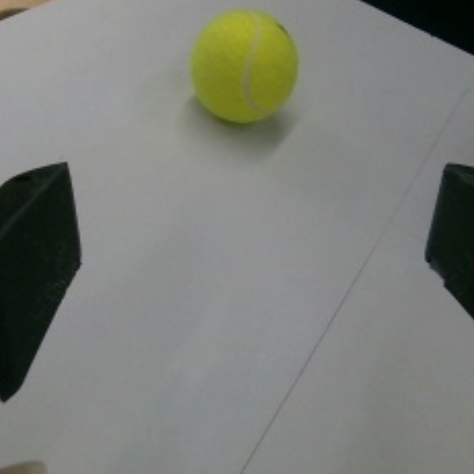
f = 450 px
Along the viewing direction, how far away is the tennis ball? Round it. Spell it out.

Twenty-five centimetres

width check, the tennis ball vs 3 centimetres: is it wider
(Y/N)

Y

